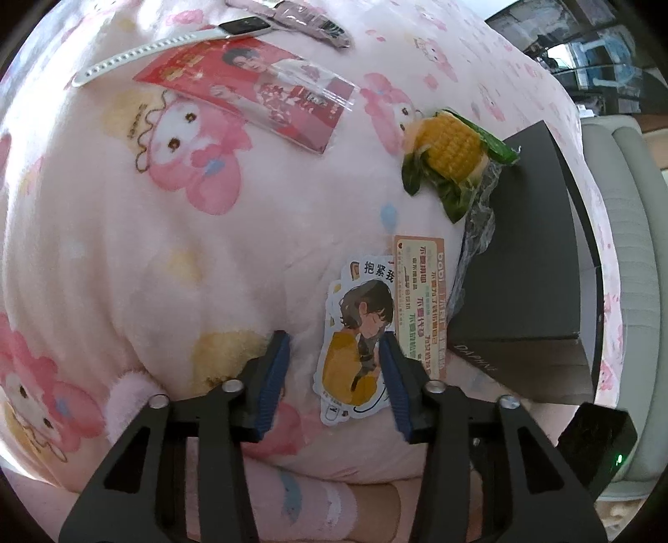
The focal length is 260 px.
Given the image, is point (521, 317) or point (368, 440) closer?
point (521, 317)

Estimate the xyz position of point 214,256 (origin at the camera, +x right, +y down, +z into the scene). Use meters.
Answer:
(-0.052, -0.007, 0.104)

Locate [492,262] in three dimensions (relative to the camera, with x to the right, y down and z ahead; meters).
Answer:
(0.120, -0.007, 0.166)

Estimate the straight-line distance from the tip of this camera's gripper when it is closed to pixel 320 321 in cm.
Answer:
1.2

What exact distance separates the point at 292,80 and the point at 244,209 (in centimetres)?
9.8

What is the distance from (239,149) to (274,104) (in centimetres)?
4.0

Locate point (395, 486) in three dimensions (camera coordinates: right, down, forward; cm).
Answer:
(5.6, 19.0, 16.3)

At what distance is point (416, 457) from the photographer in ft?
0.549

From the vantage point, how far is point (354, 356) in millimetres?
134

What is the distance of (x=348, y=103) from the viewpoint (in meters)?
0.151

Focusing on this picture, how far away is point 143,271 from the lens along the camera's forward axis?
87 mm

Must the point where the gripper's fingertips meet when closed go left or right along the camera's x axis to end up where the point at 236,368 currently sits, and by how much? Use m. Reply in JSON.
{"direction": "left", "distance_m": 0.042}

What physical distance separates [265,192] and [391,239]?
0.079 metres

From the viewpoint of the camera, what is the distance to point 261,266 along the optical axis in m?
0.114

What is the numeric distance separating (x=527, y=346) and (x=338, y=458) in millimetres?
141

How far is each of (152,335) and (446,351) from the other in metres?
0.195

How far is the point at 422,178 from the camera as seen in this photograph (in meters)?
0.177

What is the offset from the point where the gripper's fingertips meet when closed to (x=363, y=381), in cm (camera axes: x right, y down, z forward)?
(1.8, 2.7, 0.6)

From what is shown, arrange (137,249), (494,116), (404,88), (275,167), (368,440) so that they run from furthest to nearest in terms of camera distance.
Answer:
(494,116) → (404,88) → (368,440) → (275,167) → (137,249)

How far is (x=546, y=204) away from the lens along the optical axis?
13.7 centimetres

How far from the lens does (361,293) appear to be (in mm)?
138

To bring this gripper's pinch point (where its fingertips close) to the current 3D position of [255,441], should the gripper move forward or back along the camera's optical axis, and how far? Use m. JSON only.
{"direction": "back", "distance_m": 0.067}

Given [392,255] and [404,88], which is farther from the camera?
[404,88]

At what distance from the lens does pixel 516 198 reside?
6.63 inches

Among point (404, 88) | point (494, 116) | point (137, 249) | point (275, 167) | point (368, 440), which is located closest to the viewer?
point (137, 249)

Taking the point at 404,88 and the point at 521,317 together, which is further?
the point at 404,88

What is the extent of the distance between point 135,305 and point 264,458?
0.107 metres
